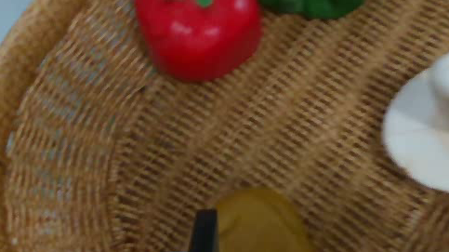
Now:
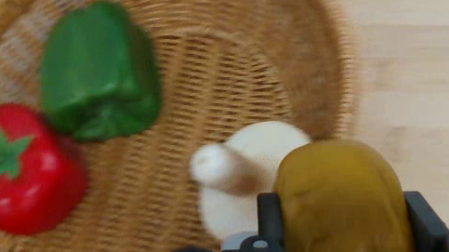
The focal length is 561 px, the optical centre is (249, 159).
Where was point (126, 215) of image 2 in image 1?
[283, 101]
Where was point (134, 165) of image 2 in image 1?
[306, 52]
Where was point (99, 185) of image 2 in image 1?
[262, 58]
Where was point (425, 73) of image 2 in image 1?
out of view
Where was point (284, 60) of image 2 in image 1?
out of view
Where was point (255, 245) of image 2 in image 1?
on the gripper
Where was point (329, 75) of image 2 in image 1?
out of view
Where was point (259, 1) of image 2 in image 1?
out of view
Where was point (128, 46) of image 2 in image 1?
out of view
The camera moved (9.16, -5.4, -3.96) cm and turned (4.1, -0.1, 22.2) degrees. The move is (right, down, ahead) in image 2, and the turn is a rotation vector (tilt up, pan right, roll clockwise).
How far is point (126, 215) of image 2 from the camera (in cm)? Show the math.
In image 1: (283, 101)
Lens distortion: small
Without the rotation = (283, 101) rotated by (-4.1, 0.1, -22.2) degrees = (267, 132)
Disparity in x = 267 - 126 = 141 px
Pixels from centre = 267 - 249 = 18 px
Depth = (focal length × move right - pixels from centre × move ahead) / disparity = (561 × 9.16 - 18 × (-3.96)) / 141 = (5138.76 - (-71.28)) / 141 = 5210.04 / 141 = 37.0 cm
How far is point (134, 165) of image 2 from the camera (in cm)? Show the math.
In image 1: (306, 52)
Lens distortion: small
Without the rotation = (306, 52) rotated by (-4.1, 0.1, -22.2) degrees = (270, 79)
Disparity in x = 270 - 134 = 136 px
Pixels from centre = 270 - 249 = 21 px
Depth = (focal length × move right - pixels from centre × move ahead) / disparity = (561 × 9.16 - 21 × (-3.96)) / 136 = (5138.76 - (-83.16)) / 136 = 5221.92 / 136 = 38.4 cm
